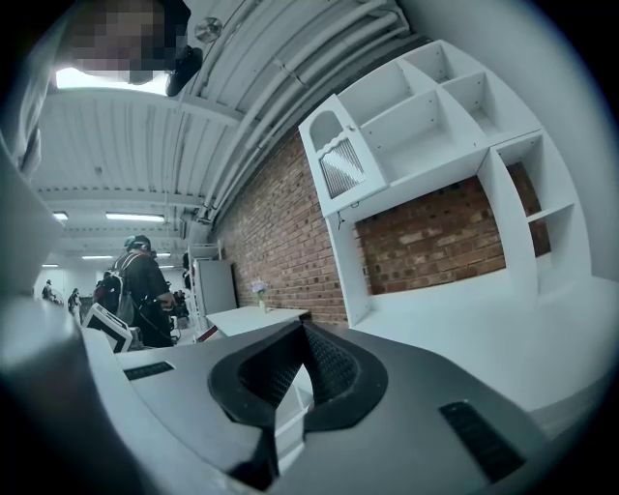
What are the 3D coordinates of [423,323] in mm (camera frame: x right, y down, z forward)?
(408, 264, 410)

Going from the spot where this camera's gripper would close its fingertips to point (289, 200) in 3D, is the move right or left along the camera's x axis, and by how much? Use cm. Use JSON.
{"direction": "left", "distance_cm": 16.6}

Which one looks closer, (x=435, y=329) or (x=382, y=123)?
(x=435, y=329)

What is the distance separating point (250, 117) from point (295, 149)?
53.4cm

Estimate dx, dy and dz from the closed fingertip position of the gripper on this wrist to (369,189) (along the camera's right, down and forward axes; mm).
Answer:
(238, -277, 398)

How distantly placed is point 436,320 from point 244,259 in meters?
2.087

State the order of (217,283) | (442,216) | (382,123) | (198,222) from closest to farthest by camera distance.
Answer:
(382,123)
(442,216)
(217,283)
(198,222)

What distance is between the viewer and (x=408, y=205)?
26.42 inches

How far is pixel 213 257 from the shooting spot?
2.727m

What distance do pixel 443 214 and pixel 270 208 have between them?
1457 millimetres

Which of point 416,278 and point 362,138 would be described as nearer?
point 362,138

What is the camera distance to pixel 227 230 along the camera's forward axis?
243.7 cm

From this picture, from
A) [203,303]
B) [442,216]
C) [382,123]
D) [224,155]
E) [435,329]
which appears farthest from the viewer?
[203,303]

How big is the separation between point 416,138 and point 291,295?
1438 millimetres

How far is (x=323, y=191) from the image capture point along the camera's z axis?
65.4cm

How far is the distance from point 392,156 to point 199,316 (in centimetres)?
282.4

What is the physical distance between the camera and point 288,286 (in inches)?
52.33

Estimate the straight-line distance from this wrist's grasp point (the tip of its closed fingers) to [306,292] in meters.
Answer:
1.115

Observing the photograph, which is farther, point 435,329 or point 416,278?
point 416,278

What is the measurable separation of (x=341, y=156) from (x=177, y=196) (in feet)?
9.883

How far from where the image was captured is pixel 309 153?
2.321 ft

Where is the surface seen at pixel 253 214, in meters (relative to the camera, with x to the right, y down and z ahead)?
(-0.691, -0.448, 1.763)

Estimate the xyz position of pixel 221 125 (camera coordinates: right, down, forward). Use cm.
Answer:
(-105.5, -150.3, 129.2)

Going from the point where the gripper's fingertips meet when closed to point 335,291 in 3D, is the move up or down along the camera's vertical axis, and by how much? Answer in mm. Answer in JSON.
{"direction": "down", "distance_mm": 242}

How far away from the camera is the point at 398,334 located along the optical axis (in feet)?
1.337

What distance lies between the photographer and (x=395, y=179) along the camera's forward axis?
0.648 meters

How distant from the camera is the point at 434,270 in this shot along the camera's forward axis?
23.28 inches
